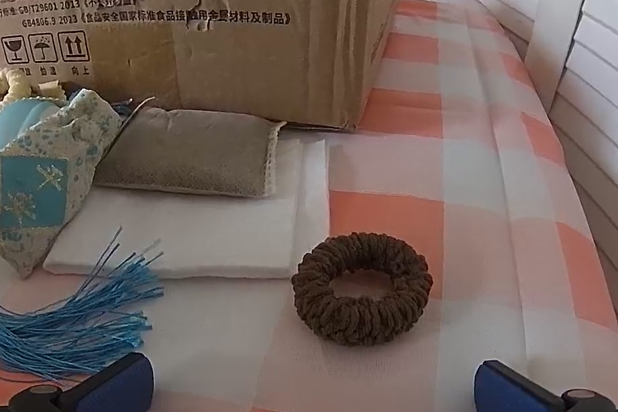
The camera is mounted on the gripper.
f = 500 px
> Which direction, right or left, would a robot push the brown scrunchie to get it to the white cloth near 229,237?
Left.
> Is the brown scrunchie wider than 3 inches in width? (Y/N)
N.
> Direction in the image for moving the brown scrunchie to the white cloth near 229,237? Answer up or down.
Up.
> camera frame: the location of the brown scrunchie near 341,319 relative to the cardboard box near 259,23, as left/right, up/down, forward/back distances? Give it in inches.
1.4 inches to the right; 5.2 inches down; 2.6 inches back.
